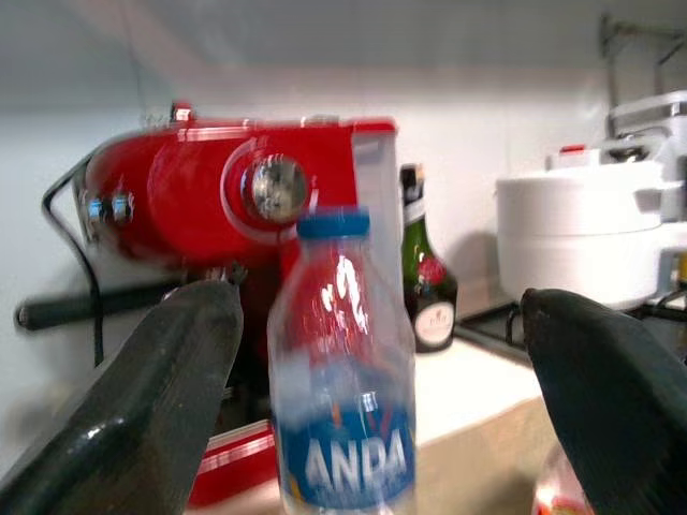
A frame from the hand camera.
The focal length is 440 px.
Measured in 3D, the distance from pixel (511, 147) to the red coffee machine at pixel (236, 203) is 61.1 centimetres.
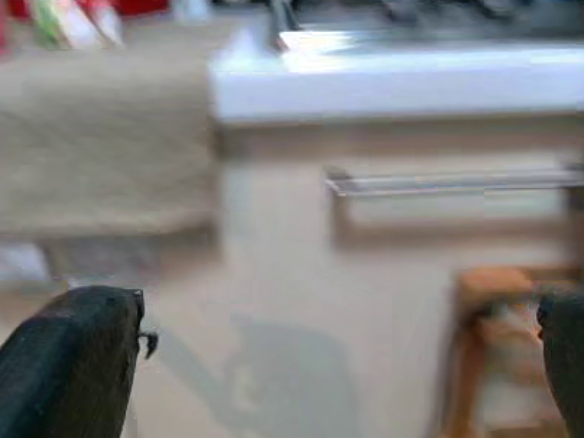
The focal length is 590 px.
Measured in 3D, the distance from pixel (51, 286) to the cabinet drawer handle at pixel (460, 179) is 32.5 centimetres.
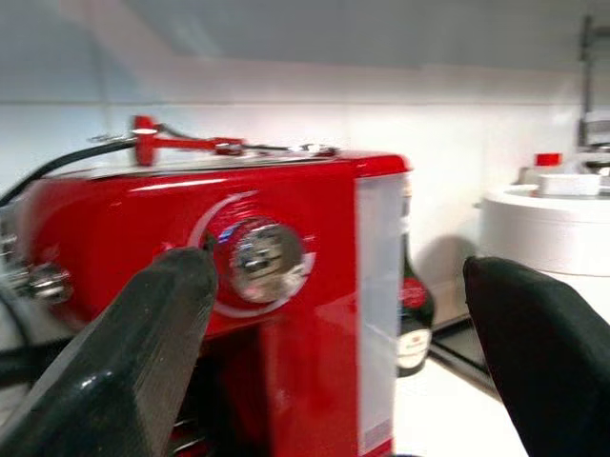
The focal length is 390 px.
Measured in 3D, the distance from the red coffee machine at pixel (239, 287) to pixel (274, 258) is 2.4 centimetres.
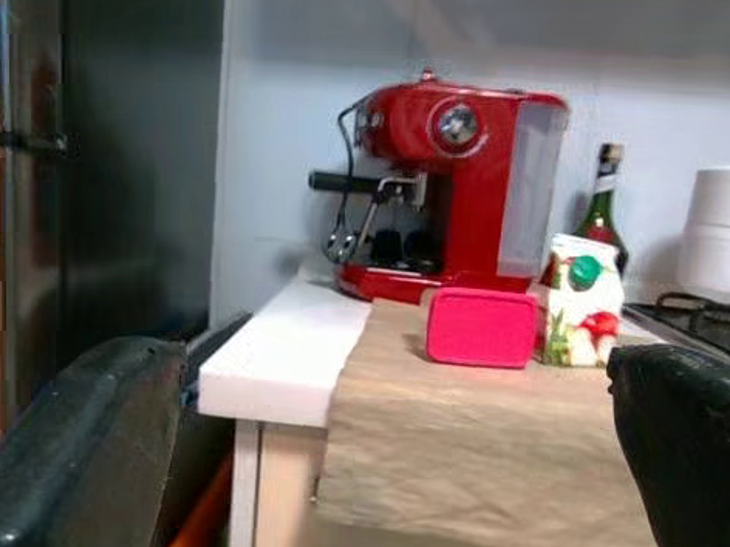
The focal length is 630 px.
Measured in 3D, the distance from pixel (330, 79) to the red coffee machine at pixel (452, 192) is 31.3 centimetres.
